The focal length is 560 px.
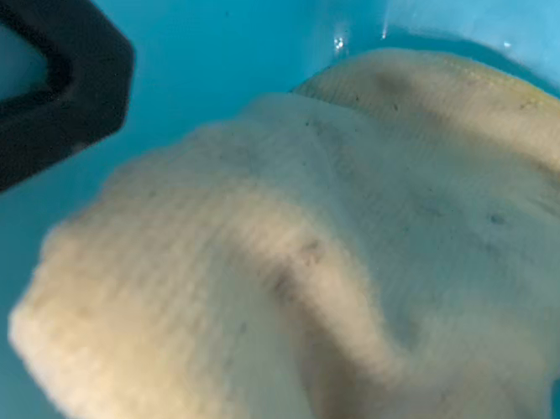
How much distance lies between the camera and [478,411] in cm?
11.1

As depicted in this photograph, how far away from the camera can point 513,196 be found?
147 millimetres

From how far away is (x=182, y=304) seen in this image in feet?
0.238

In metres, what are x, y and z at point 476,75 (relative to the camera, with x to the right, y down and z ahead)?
(0.056, -0.036, 0.155)

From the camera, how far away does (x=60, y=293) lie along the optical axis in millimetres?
70

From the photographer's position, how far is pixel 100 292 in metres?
0.071

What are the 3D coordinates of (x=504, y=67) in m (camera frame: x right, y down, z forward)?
(0.075, -0.045, 0.182)

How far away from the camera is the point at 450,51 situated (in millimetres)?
185

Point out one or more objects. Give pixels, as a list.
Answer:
- cloth (351, 254)

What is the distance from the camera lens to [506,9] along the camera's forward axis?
0.585 feet

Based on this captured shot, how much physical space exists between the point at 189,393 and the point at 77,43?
48mm

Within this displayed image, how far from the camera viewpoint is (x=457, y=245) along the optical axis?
12.5cm
